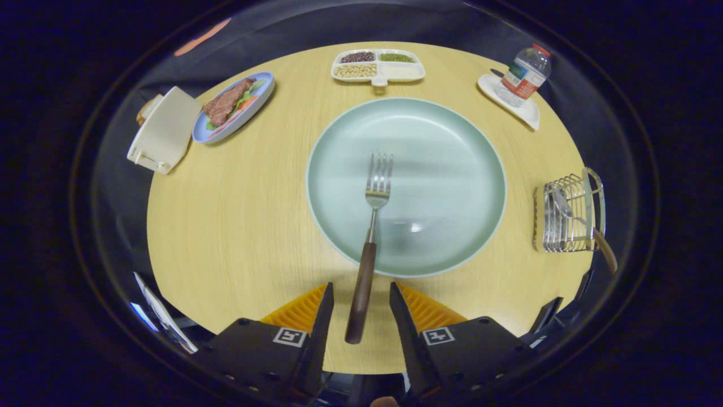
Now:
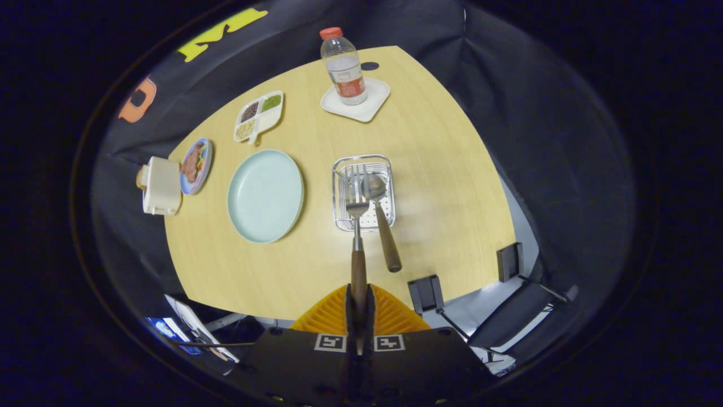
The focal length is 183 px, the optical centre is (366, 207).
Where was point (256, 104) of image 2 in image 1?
[368, 53]
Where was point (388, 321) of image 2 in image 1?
on the gripper
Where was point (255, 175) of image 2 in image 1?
[388, 131]
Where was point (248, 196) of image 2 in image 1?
[367, 165]
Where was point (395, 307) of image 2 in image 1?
on the gripper
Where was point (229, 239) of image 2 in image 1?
[278, 246]
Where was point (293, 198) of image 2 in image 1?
[476, 192]
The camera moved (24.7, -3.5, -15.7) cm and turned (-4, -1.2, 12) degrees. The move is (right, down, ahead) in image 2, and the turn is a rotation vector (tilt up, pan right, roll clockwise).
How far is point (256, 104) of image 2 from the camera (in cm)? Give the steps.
Match in image 1: (368, 53)
Lens distortion: too large to triangulate
Depth ≈ 36.7 cm
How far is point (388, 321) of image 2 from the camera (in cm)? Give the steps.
Match in image 1: it moves with the camera, so can't triangulate
Depth ≈ 8.1 cm
